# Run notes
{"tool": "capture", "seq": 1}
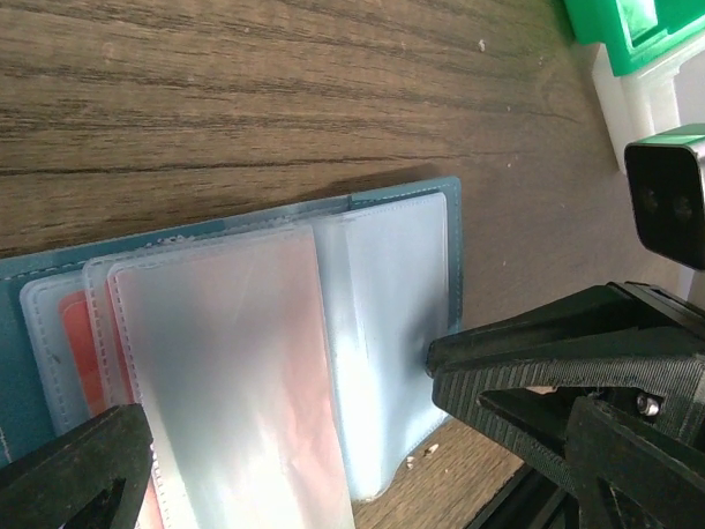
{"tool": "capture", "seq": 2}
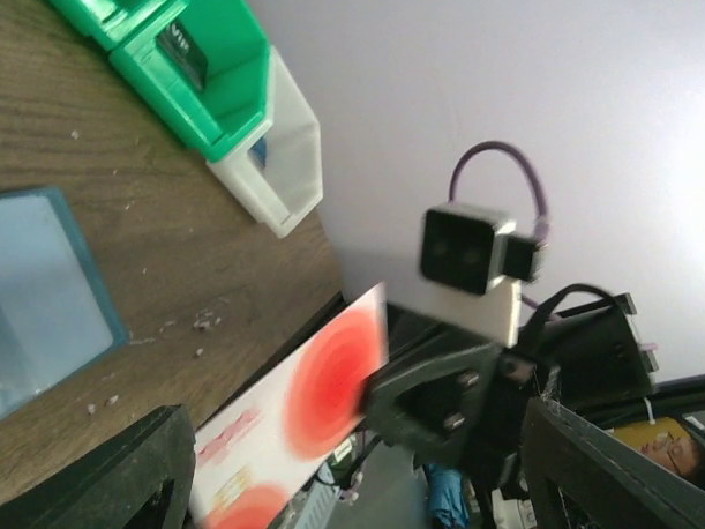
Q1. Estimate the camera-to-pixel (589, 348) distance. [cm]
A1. 26.9 centimeters

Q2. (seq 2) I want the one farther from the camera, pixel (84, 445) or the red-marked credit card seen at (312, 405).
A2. pixel (84, 445)

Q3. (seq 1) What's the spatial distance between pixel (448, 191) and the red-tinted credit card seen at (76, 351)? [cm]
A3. 13.0 centimeters

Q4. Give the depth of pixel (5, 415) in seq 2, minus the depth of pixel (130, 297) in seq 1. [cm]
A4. 11.8 centimeters

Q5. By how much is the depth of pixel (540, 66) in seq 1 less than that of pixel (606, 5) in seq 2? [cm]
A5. 39.1 centimeters

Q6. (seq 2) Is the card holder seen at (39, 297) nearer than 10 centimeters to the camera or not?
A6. nope

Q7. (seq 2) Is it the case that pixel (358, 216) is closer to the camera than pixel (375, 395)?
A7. nope

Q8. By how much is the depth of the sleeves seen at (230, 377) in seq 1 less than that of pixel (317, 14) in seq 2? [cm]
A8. 62.0 centimeters

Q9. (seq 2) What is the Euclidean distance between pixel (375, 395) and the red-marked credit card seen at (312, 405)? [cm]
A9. 3.2 centimeters

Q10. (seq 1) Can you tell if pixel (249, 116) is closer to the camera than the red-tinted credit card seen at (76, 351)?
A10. nope

